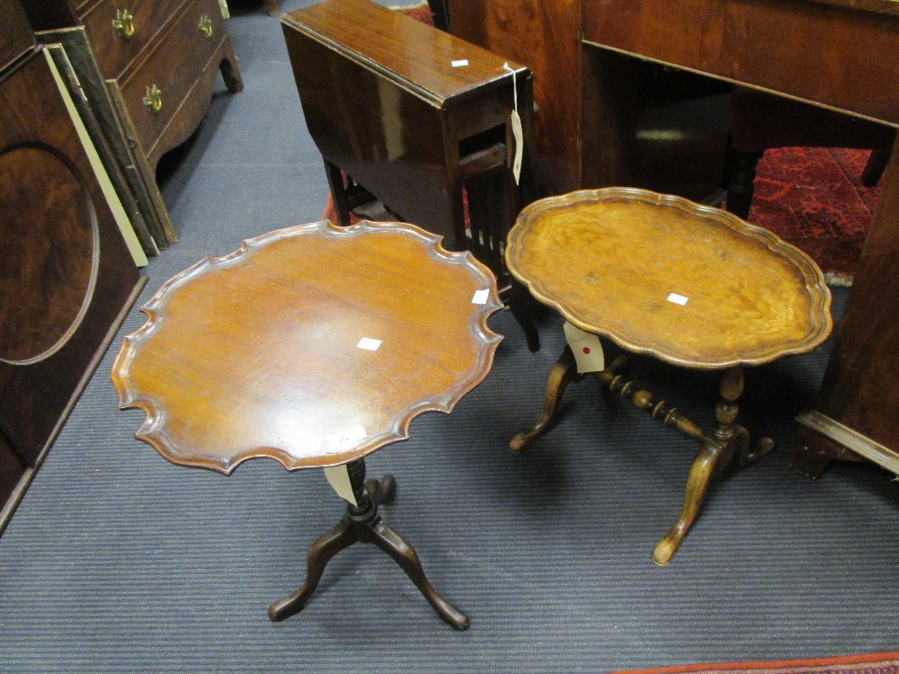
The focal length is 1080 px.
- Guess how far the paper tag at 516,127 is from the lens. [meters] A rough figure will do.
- Roughly 1.80 m.
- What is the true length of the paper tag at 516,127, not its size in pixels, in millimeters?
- Looks like 200 mm.
